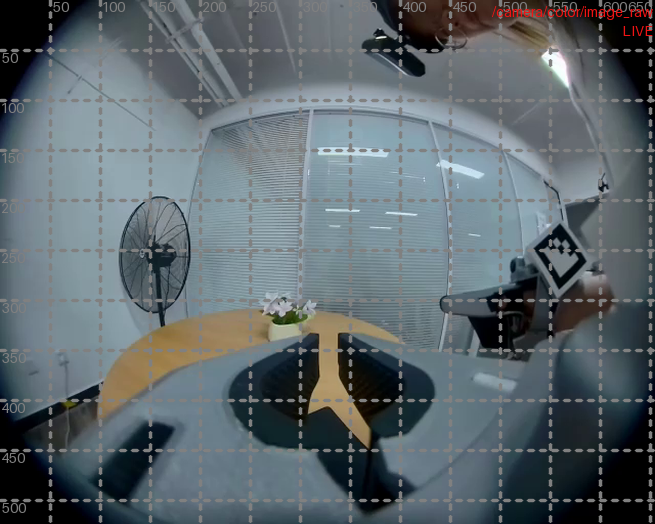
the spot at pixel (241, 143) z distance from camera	109 centimetres
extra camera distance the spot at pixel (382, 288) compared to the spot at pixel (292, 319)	50 centimetres
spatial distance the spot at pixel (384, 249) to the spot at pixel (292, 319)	77 centimetres
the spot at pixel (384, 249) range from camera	102 centimetres
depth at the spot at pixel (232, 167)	109 centimetres
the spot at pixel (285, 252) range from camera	105 centimetres
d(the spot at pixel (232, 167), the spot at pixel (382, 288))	154 centimetres
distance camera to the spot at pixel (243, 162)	108 centimetres
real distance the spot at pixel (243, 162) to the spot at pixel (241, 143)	23 centimetres
